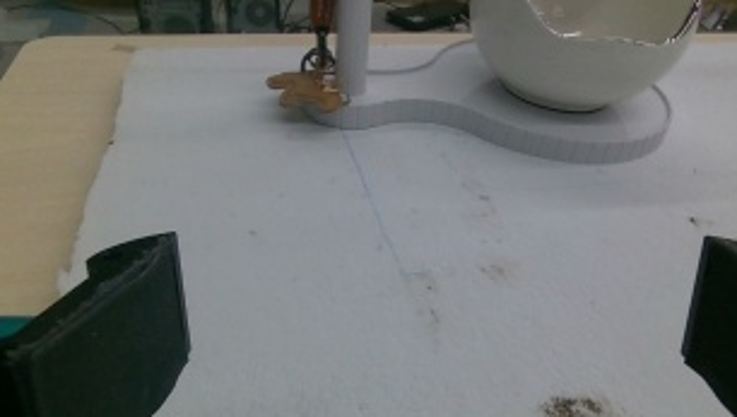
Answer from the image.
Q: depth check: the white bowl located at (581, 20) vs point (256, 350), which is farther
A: the white bowl located at (581, 20)
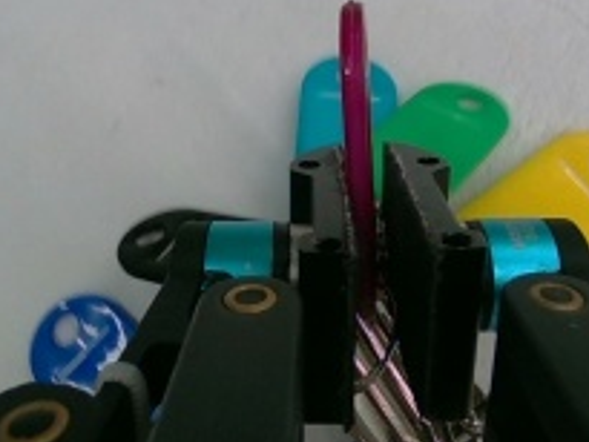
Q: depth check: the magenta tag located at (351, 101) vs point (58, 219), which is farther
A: point (58, 219)
